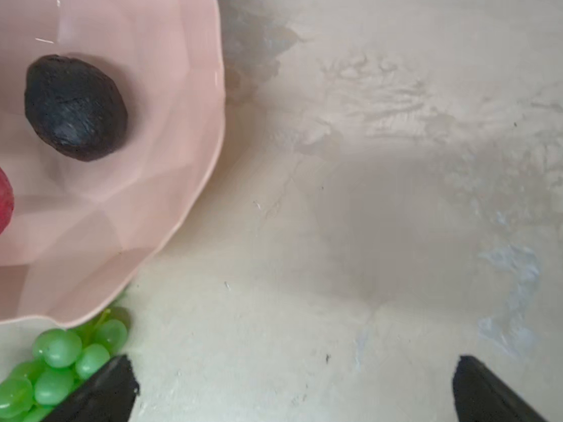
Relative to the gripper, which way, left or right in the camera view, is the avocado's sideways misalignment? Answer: left
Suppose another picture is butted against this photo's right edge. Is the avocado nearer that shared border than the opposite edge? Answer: no
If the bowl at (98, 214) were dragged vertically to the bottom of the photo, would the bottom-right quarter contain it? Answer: no
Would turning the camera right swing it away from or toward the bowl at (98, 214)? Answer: away from
